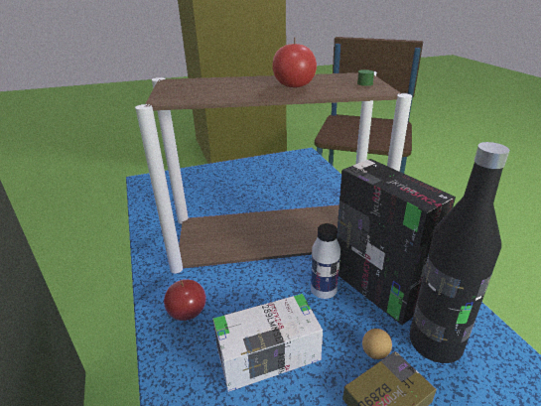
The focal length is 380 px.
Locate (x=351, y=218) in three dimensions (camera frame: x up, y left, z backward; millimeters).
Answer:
(-25, -126, -581)

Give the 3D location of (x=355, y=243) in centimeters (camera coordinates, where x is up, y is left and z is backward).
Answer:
(-6.4, -13.5, -59.3)

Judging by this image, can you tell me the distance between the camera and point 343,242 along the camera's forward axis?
2.026 ft

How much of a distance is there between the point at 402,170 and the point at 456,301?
1.306 metres

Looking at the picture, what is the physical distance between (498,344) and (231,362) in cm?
37.8

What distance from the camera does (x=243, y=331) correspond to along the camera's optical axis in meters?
0.494

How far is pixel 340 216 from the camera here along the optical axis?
0.602 metres

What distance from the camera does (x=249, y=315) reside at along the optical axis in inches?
20.33

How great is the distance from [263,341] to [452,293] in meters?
0.237

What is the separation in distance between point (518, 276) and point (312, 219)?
129.7cm

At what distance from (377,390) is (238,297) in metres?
0.263

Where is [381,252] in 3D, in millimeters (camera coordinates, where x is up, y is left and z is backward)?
(-73, -163, -550)

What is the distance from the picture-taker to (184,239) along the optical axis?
758 millimetres

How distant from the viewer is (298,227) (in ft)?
2.558

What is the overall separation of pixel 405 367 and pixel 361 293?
16.0 centimetres

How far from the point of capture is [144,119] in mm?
539

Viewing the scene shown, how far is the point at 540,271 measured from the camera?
5.291ft

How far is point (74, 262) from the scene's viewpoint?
5.844 ft
